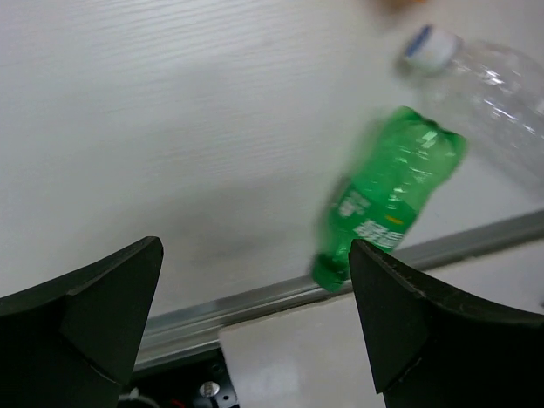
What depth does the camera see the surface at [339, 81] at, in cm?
About 26.7cm
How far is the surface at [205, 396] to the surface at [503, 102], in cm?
About 38.5cm
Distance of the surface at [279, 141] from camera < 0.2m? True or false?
False
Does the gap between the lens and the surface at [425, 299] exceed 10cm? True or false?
False
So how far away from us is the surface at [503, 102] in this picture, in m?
About 0.288m
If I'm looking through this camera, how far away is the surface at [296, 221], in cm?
About 29.9cm
